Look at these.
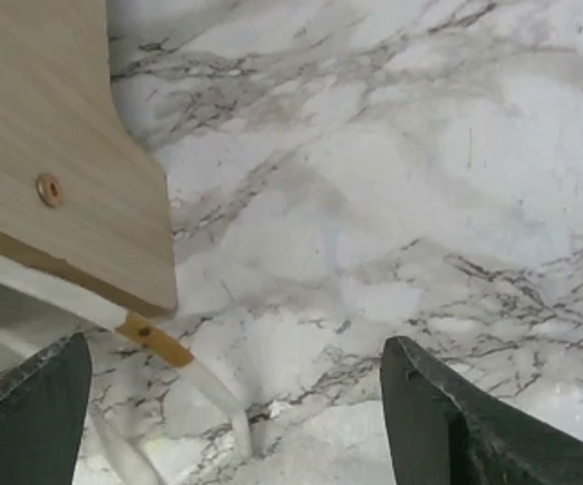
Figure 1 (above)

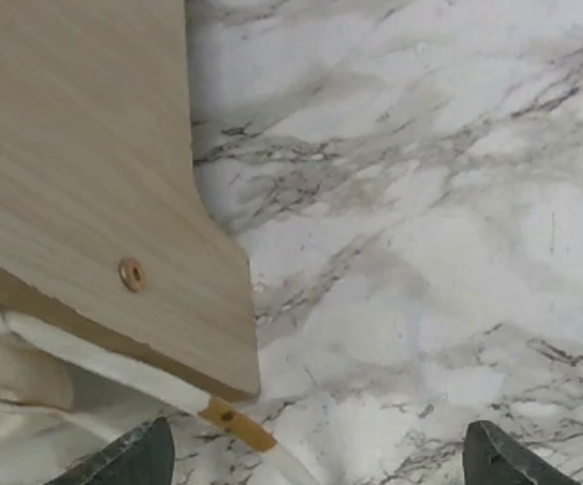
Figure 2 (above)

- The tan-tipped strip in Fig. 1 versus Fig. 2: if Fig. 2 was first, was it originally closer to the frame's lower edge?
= yes
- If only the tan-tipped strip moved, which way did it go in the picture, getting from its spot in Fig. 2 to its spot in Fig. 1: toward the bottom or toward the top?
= toward the top
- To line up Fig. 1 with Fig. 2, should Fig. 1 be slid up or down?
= down
